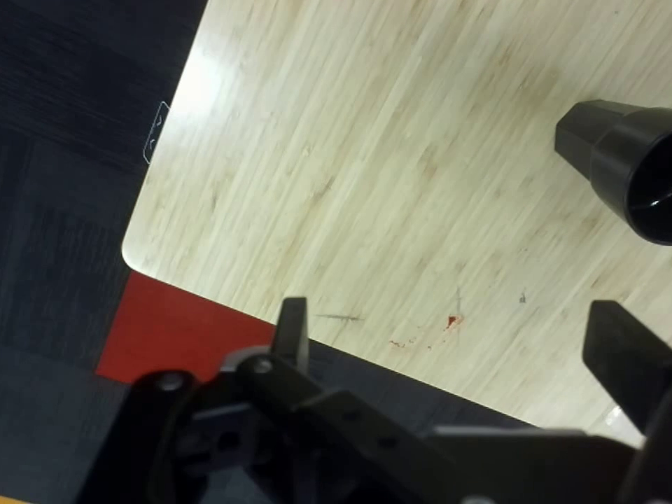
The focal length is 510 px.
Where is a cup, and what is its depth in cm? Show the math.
Location: (628, 157)
Edges: (645, 238), (664, 108)
Size in pixels = √((664 - 645)² + (238 - 108)²) = 131 px
True size ≈ 7.8 cm
Distance = focal length · true size / size in pixels = 510 · 7.8 / 131 = 30.4 cm
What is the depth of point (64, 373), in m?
1.547
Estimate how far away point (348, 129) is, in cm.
40.6
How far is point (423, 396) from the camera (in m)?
1.575
